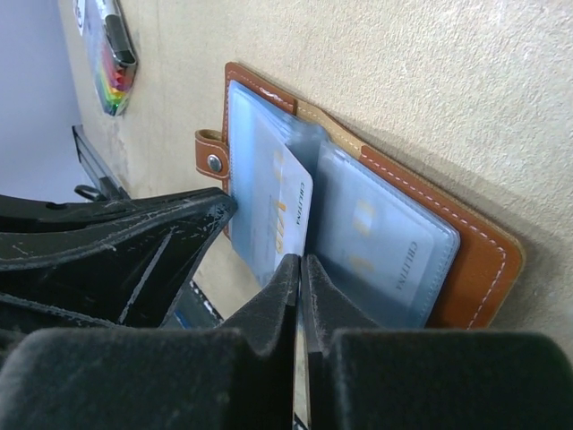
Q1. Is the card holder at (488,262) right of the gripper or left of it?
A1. Right.

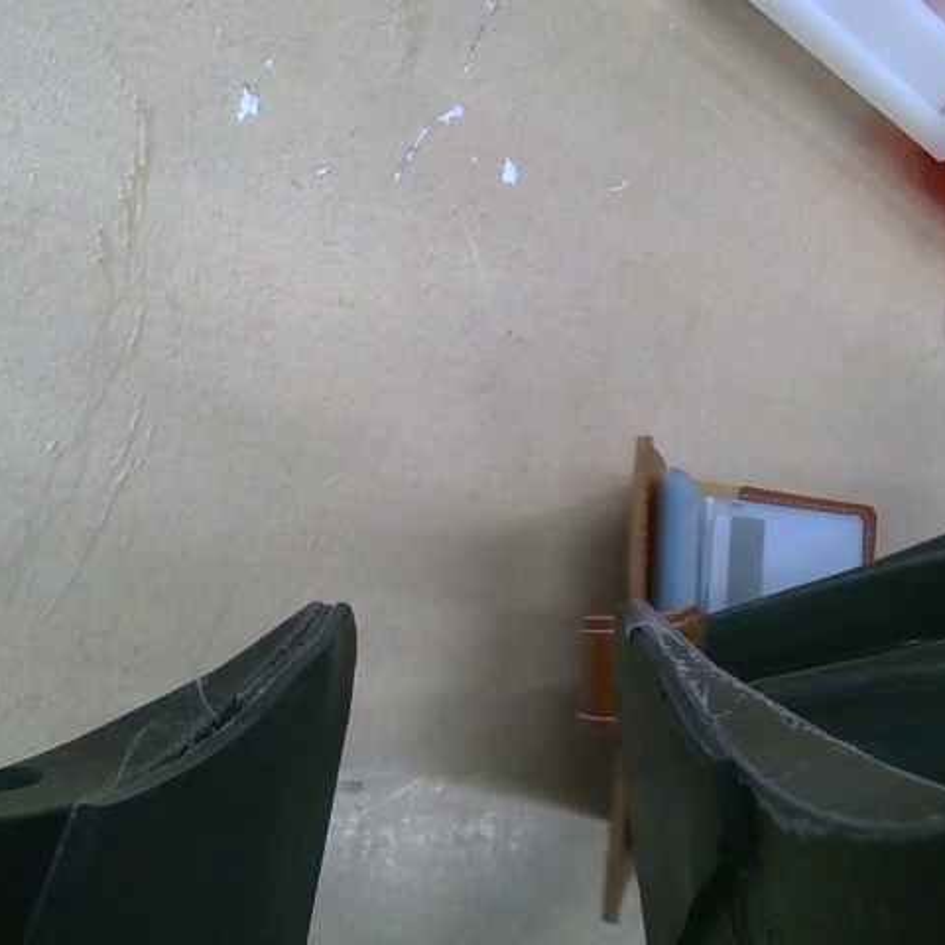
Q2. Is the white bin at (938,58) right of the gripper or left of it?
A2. Right.

